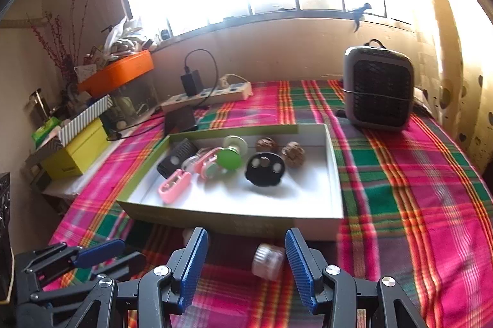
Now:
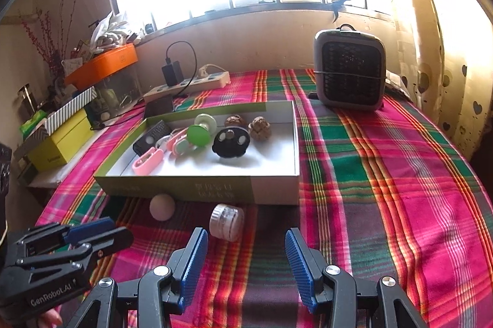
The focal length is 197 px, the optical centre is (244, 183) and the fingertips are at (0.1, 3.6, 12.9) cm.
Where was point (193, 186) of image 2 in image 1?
[231, 221]
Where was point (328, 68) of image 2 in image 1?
[359, 88]
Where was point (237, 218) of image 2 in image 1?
[279, 259]
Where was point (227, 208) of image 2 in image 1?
[271, 250]
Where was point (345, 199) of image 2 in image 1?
[378, 234]
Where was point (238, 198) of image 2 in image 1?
[277, 235]
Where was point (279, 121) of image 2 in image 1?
[310, 144]
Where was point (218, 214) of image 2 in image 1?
[262, 257]
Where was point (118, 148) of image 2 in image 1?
[140, 168]
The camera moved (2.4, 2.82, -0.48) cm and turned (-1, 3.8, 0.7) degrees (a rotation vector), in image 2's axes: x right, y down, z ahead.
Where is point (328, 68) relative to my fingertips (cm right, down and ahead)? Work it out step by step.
Match in image 1: (359, 88)
Lens distortion: too large to triangulate
Depth by eye ~ 24.0 cm
Right of the camera ~ 12.6 cm
Down from the camera ~ -17.3 cm
Offset = (right, down, depth) - fingertips = (12.6, -17.3, 24.0) - (0.1, 3.6, 12.9) = (12.5, -20.9, 11.1) cm
Between the fingers? no
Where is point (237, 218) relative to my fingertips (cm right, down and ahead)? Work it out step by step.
Match in image 1: (279, 259)
Lens distortion: too large to triangulate
Depth by eye ~ 14.1 cm
Right of the camera = (x - centre x) * depth / focal length = (237 - 244) * 14.1 / 197 = -0.5 cm
Down from the camera = (y - centre y) * depth / focal length = (218 - 183) * 14.1 / 197 = 2.5 cm
Offset = (right, down, depth) - fingertips = (-0.5, 2.5, 14.1) - (0.1, 3.6, 12.9) = (-0.6, -1.1, 1.2) cm
Between the fingers? maybe
